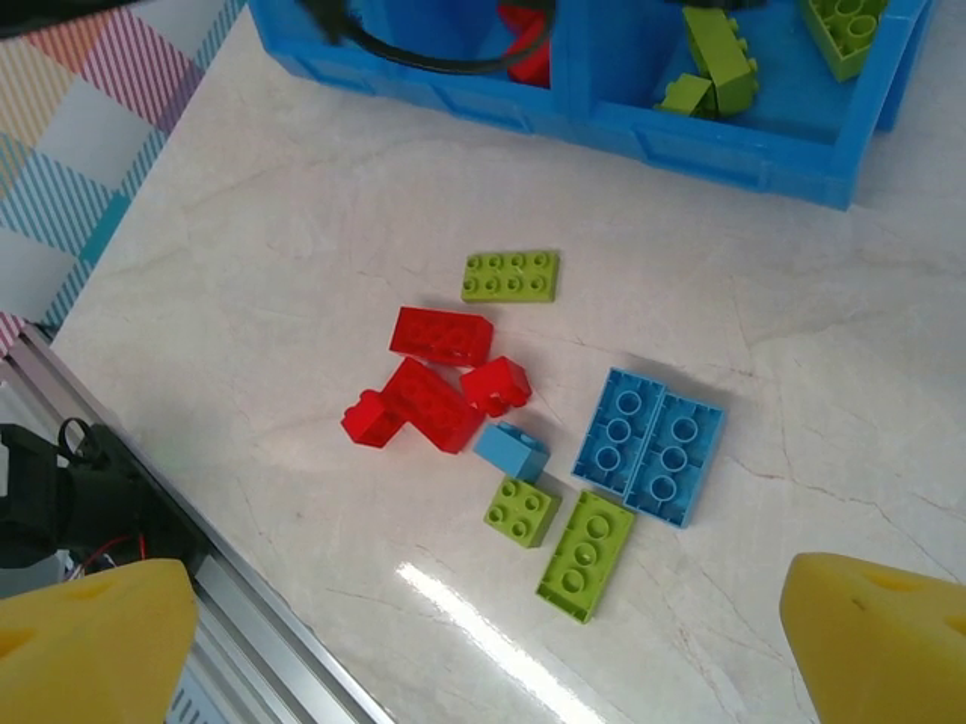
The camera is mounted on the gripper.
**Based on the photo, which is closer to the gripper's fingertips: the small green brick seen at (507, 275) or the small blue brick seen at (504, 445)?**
The small blue brick

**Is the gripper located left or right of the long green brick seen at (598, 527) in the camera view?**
Left

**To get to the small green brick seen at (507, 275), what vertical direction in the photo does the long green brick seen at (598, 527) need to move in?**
Up

